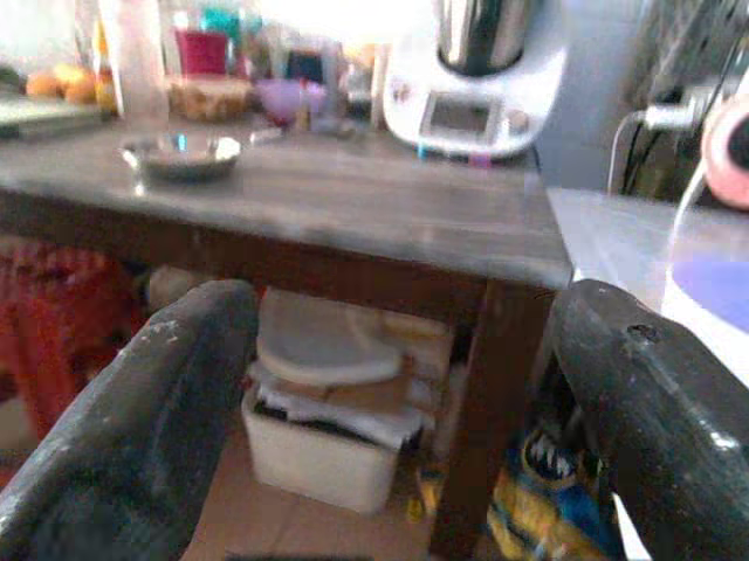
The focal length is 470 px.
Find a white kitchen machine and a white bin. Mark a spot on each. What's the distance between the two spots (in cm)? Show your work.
White kitchen machine: at (474, 76), depth ≈ 77.2 cm
White bin: at (344, 472), depth ≈ 88.4 cm
Difference in the image plane ≈ 73.1 cm
Depth difference = 88.4 - 77.2 = 11.2 cm
Total distance = √(difference in the image plane² + depth difference²) = √(73.1² + 11.2²) = 74.0 cm
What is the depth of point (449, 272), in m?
0.44
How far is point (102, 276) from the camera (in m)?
0.83
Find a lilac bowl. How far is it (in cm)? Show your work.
Pixel: (279, 96)
Edge pixels: (261, 102), (323, 102)
Size in pixels = 323 - 261 = 62 px
Actual size ≈ 11.9 cm
Depth = focal length × actual size / size in pixels = 470 × 11.9 / 62 = 90.2 cm
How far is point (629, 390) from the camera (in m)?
0.07
